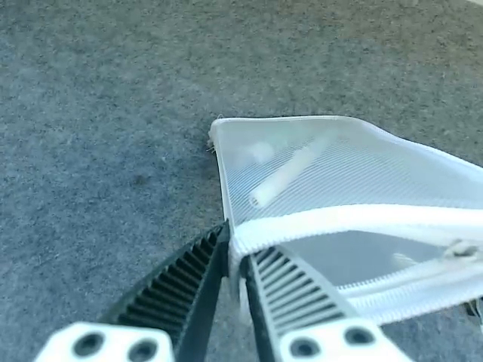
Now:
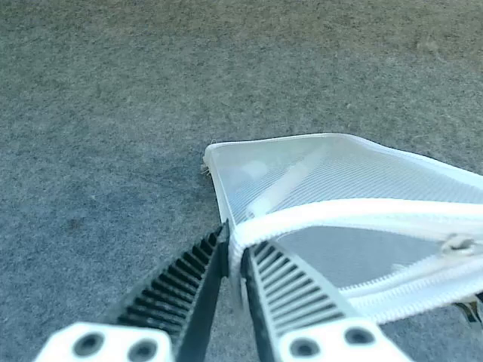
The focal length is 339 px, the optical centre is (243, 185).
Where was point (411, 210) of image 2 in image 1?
moved
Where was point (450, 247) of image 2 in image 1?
moved
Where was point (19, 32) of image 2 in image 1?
out of view
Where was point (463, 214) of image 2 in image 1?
moved
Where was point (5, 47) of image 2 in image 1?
out of view
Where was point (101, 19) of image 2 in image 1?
out of view
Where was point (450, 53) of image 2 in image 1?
out of view
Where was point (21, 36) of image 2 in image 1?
out of view
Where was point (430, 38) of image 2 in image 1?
out of view
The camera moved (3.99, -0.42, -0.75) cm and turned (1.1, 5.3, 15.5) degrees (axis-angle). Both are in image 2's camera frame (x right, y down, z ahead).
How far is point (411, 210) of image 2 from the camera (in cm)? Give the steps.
Same point in image 1: it moved, so can't triangulate
Depth ≈ 10.8 cm
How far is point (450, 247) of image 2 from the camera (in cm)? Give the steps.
Same point in image 1: it moved, so can't triangulate
Depth ≈ 11.7 cm
